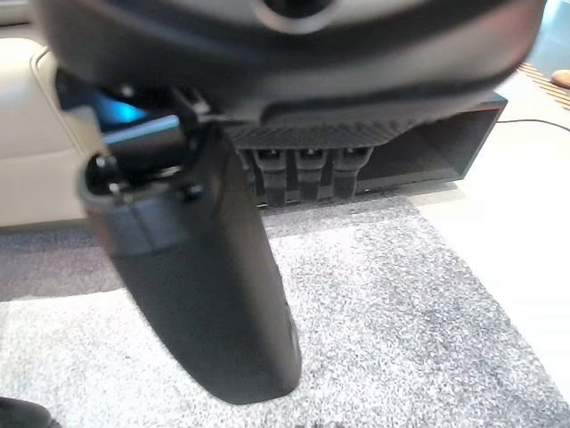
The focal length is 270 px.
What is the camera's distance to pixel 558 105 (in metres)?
0.913

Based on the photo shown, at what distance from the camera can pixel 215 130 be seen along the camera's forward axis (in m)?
0.065

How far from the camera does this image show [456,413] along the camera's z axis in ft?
1.115

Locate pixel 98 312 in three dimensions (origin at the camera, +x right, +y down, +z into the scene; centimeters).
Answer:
(-31.0, 15.0, 45.1)

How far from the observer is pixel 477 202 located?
0.605 meters

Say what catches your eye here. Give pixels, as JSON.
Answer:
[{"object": "grey carpet", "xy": [401, 338]}]

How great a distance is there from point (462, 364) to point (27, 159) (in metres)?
0.711

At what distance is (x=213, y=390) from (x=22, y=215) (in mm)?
590

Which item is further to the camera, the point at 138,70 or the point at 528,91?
the point at 528,91

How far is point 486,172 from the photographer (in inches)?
26.67

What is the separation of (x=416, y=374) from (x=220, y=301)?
41.2 centimetres

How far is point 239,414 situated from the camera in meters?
0.348

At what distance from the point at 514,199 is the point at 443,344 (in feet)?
1.395

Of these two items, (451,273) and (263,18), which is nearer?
(263,18)

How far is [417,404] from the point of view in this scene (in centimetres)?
34.9

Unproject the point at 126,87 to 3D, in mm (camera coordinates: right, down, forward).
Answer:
(-31, -27, 54)

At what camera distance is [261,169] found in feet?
0.402

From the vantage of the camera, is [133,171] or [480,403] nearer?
[133,171]
